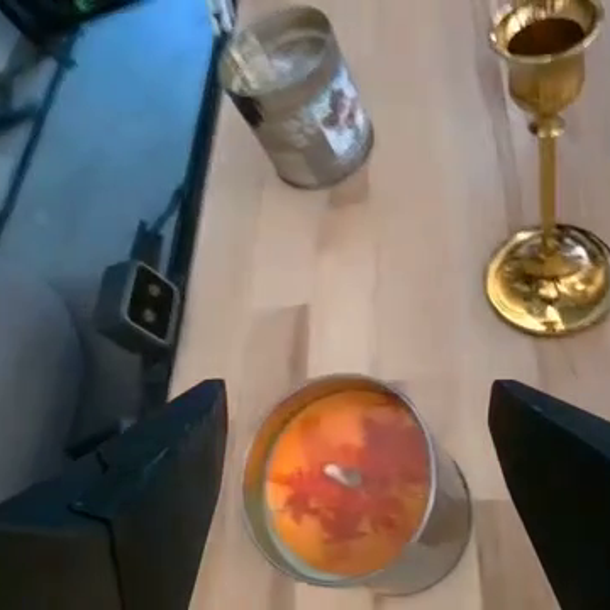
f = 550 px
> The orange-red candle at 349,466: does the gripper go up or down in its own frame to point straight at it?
down
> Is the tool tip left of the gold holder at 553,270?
yep
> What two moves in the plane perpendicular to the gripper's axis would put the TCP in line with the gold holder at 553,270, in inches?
right: 4.3 in, then down: 1.0 in
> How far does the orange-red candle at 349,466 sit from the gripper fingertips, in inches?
approx. 4.5 in
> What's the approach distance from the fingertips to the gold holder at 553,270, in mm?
approx. 175 mm
